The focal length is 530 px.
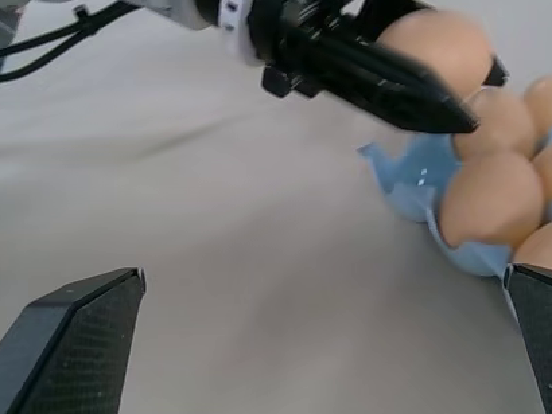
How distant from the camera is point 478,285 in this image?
23.1 cm

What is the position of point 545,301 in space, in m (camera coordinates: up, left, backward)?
(-0.016, -0.046, -0.088)

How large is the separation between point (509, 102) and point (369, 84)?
0.353 ft

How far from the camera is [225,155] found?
1.070ft

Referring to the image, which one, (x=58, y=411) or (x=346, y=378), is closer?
(x=58, y=411)

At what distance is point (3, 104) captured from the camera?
39.6cm

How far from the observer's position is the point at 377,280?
0.24 m

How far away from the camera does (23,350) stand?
67 millimetres

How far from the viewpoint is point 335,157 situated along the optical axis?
31.6cm

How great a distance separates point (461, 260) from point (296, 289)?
0.248 feet

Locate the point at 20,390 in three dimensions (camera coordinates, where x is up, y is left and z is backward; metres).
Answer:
(-0.021, 0.029, -0.061)

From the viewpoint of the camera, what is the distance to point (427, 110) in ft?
0.65

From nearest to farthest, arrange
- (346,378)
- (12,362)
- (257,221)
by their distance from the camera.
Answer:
(12,362) < (346,378) < (257,221)

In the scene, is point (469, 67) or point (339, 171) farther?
point (339, 171)

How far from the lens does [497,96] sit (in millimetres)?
271

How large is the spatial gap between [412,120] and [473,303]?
84 mm

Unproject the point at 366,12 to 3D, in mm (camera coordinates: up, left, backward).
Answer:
(93, -44, -257)

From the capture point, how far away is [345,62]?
0.20 metres

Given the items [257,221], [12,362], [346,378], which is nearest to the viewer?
[12,362]

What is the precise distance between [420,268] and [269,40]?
0.12m

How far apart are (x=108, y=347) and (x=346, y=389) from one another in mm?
130

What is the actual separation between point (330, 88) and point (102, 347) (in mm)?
158
